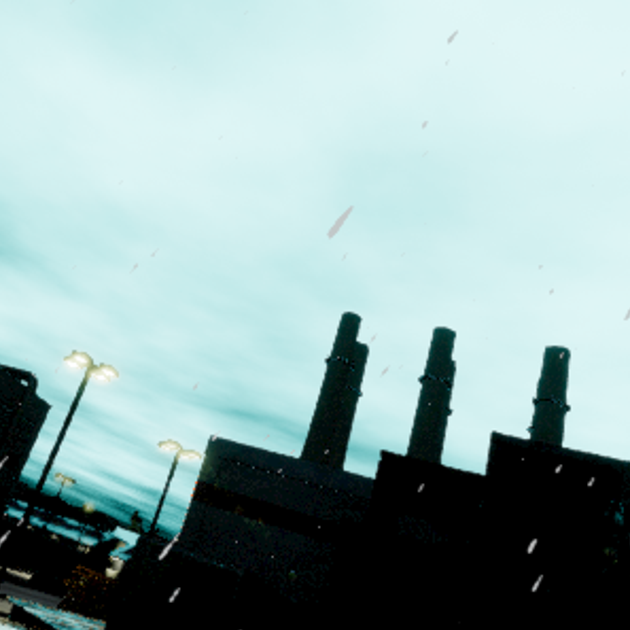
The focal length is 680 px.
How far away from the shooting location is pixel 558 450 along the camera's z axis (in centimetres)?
1511

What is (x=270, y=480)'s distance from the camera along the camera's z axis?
117 ft

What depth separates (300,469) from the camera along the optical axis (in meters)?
35.4

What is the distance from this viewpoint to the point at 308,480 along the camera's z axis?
35065 millimetres

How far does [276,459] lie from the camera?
35.8m

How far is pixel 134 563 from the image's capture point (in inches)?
601
